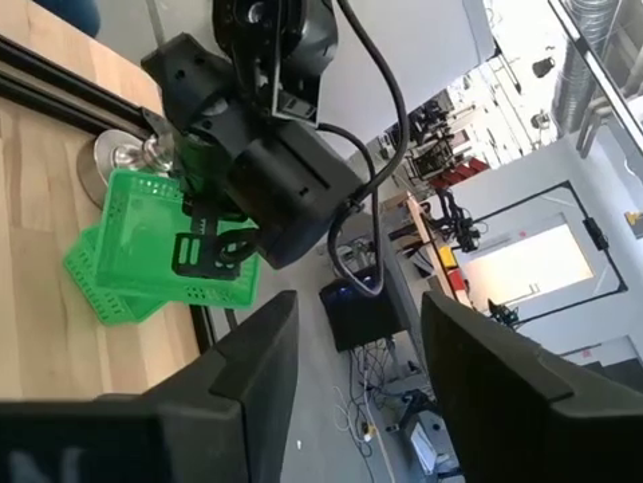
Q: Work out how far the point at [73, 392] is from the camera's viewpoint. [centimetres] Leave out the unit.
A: 41.3
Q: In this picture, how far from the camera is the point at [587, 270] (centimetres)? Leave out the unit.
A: 395.7
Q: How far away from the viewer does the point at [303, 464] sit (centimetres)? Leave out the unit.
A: 221.6
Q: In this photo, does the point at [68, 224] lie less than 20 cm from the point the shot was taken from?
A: no
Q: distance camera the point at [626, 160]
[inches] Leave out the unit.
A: 165.5
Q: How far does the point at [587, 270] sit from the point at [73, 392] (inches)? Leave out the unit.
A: 174.2
